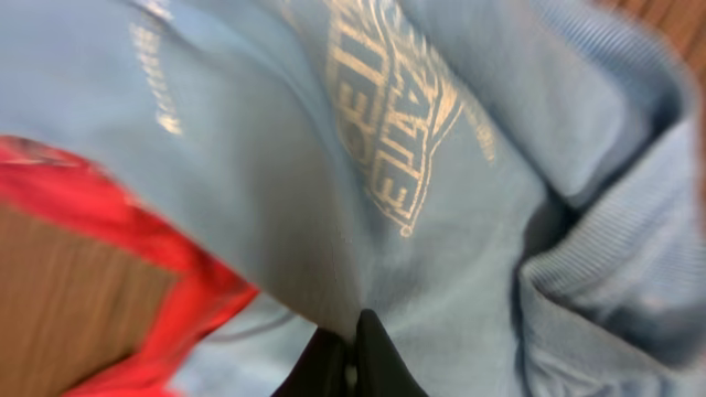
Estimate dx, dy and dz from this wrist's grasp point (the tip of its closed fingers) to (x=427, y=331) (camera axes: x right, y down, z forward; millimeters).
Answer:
(28, 13, 32)

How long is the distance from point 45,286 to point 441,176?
0.150 m

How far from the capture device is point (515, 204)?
118mm

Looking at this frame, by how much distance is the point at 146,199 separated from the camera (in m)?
0.123

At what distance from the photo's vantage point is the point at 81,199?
0.417 feet

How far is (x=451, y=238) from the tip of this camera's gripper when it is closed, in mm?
49

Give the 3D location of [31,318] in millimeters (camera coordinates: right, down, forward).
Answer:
(-121, 46, 135)

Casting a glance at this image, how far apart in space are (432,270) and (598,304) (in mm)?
51

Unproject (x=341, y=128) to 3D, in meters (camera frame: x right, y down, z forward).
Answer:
(-0.003, -0.023, 0.118)

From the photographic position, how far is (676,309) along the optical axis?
0.107 metres

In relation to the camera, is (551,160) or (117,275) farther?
(117,275)

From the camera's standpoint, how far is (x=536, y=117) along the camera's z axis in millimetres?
107

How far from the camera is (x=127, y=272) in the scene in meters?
0.133

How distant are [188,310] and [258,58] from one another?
0.302 ft

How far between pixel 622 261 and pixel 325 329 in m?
0.090

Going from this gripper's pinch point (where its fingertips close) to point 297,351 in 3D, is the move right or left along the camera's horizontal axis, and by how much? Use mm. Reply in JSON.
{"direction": "left", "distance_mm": 20}

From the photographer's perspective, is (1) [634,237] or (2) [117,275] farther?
(2) [117,275]

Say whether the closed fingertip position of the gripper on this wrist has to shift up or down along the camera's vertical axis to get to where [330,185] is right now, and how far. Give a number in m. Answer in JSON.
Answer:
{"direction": "up", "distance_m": 0.039}

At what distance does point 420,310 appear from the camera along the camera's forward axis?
125mm

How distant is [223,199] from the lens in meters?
0.123

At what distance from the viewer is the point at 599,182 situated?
10.5 cm

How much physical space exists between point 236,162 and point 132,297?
0.221 feet

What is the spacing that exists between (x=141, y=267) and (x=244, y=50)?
0.087 m

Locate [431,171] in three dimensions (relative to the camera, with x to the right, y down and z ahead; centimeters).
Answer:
(2.7, -0.8, 11.8)
